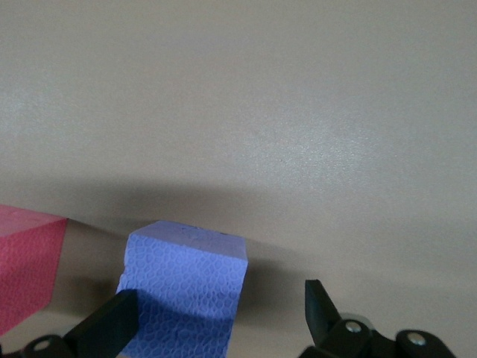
- In the camera view, does sliding the red block at (32,235) toward the blue block at (186,270) mean moving it left or right?
= right
- If the gripper were lined up over the blue block at (186,270) but meant to reach the red block at (32,235), which way should it shift in the image, right or left?
= left
